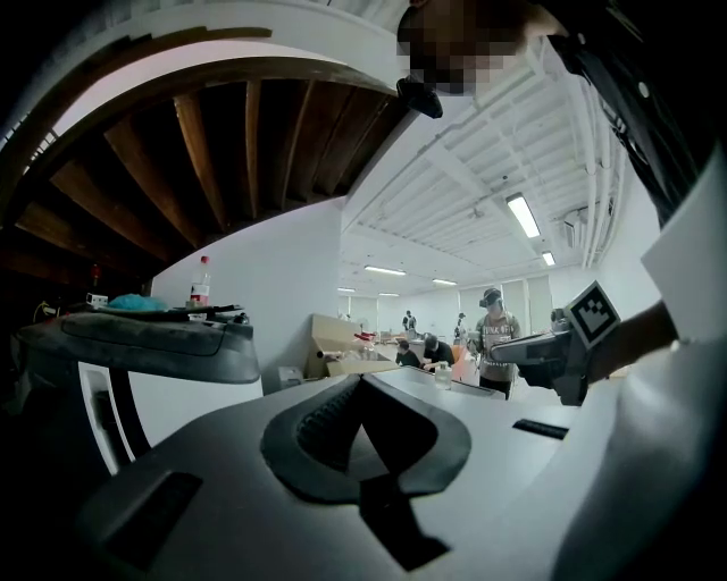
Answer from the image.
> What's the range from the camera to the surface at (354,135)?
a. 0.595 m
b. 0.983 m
b
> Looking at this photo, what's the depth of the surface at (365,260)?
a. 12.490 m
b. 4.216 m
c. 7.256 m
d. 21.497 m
b
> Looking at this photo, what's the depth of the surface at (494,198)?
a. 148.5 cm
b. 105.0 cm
a
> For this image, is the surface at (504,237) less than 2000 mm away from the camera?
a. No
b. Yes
a
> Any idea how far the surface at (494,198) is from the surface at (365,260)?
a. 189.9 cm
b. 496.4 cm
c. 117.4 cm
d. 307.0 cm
d
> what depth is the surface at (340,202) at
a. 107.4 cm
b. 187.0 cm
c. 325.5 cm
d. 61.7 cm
b
